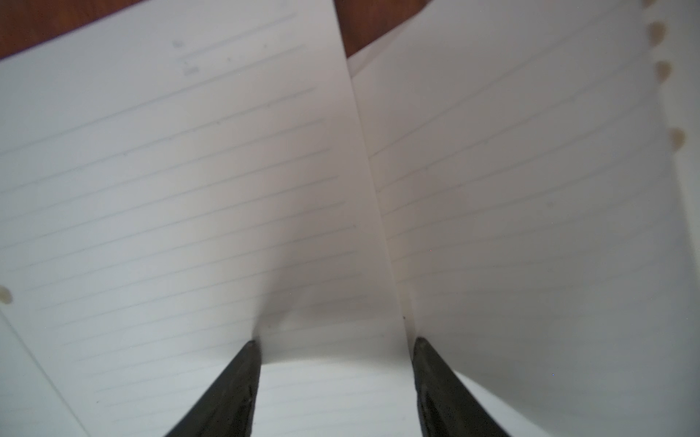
For alignment with the notebook near [217, 211], would you move the gripper left or right?
Answer:
left
Shift the hand to face the page near [518, 148]: how much over and up or down?
Answer:
right: 5.4 centimeters, up: 7.2 centimeters
Ignoring left-right and up-down, how far ahead of the fingers along the gripper's pointing direction is the page near [518, 148]?
Answer:
1.4 centimeters
depth of the notebook near [217, 211]
Answer:
8.3 centimeters
